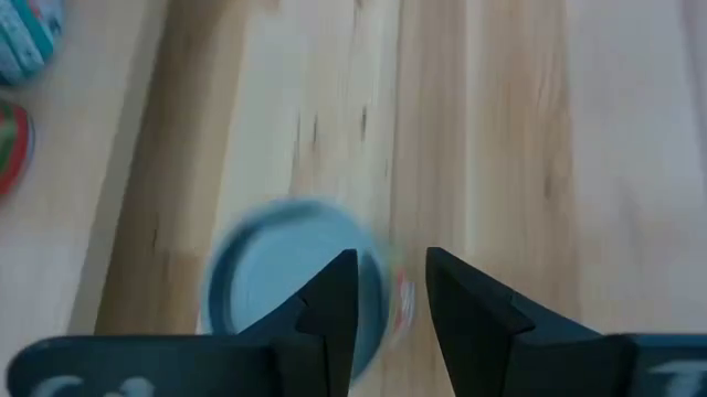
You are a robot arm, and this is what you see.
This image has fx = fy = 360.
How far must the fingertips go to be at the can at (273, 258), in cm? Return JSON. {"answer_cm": 4.5}
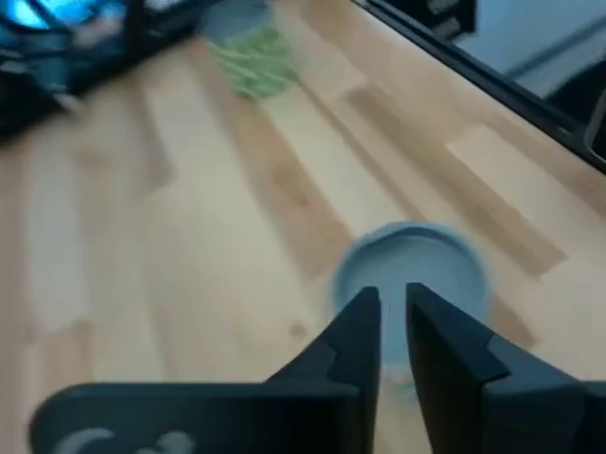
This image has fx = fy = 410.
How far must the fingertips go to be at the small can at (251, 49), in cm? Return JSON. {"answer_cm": 29.1}
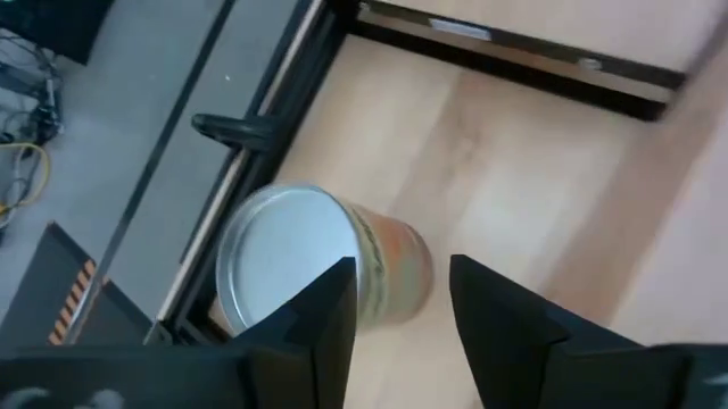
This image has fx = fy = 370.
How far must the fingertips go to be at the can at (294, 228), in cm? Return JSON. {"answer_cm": 6.3}
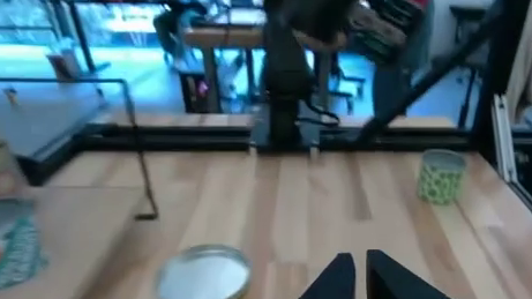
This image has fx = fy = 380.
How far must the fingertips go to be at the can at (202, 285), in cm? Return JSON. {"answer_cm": 19.1}
